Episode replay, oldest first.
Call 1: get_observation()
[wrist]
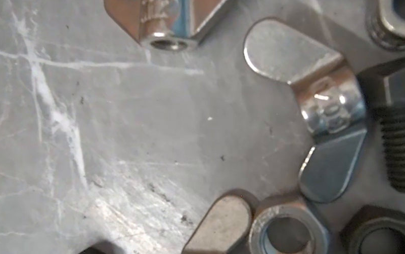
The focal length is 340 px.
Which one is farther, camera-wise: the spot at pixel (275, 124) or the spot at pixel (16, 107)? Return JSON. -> {"estimate": "spot at pixel (16, 107)"}
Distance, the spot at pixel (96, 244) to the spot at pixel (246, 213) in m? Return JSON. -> {"estimate_m": 0.065}
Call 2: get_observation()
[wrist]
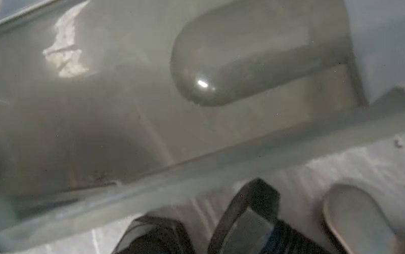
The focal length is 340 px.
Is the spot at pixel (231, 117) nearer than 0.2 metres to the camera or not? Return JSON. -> {"estimate": true}
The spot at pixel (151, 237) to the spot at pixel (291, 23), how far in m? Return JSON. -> {"estimate_m": 0.066}
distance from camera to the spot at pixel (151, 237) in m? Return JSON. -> {"estimate_m": 0.087}
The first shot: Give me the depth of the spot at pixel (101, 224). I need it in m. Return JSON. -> {"estimate_m": 0.135}
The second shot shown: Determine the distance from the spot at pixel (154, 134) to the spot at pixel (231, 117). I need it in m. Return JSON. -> {"estimate_m": 0.024}
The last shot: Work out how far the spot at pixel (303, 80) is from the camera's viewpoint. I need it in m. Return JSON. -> {"estimate_m": 0.096}
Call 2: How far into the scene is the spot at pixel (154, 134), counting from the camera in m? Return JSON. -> {"estimate_m": 0.104}
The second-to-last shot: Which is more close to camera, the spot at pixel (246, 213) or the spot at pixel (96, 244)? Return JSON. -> {"estimate": "spot at pixel (246, 213)"}
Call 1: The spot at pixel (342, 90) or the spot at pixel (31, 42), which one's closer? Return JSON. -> {"estimate": "spot at pixel (342, 90)"}
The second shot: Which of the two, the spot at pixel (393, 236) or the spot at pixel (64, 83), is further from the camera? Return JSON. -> {"estimate": "spot at pixel (64, 83)"}
